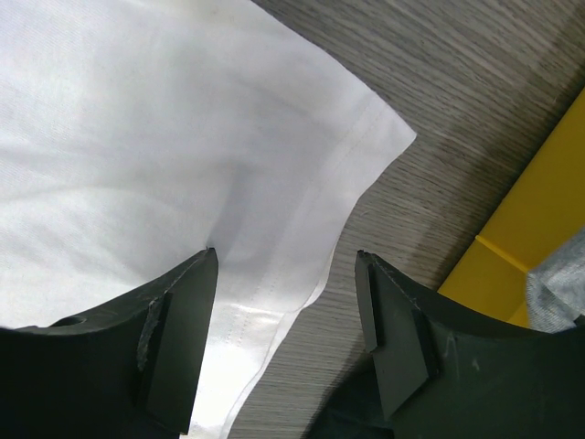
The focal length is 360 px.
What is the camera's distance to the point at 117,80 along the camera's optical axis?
4.64 inches

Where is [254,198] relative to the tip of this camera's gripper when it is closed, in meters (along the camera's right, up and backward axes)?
(-0.014, 0.027, 0.000)

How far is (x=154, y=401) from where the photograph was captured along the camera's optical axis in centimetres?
8.5

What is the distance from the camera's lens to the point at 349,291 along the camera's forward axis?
0.613 feet

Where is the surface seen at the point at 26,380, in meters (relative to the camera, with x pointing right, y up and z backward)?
(-0.037, -0.023, -0.050)

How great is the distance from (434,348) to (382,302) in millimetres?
43

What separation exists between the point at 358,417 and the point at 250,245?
0.13 meters

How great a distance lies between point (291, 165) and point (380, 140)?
0.04 meters

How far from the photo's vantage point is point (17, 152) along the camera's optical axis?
0.389 ft

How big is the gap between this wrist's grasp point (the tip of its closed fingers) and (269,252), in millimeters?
15

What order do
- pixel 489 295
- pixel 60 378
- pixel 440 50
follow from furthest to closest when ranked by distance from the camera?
1. pixel 489 295
2. pixel 440 50
3. pixel 60 378

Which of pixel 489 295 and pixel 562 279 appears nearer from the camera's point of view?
pixel 562 279

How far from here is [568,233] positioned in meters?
0.14

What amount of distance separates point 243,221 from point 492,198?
129 mm

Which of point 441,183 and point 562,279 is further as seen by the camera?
point 441,183

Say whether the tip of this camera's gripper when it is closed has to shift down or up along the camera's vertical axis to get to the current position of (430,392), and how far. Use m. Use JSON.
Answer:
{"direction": "down", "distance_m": 0.019}

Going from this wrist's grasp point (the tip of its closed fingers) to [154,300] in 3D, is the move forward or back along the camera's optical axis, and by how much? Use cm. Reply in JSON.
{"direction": "back", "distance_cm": 5.9}

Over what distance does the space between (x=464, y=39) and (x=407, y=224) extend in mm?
84

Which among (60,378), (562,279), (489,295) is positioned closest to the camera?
(60,378)

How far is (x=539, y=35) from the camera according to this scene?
15.2 centimetres

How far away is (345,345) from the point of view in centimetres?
20.4

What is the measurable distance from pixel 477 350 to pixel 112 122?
0.411 feet

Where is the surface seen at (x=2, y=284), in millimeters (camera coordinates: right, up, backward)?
(-112, -25, -136)

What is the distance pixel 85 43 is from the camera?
11.1 centimetres

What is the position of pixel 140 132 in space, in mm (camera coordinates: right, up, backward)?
(-55, 31, -127)

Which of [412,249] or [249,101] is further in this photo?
[412,249]

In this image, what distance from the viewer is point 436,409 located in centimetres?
7.4
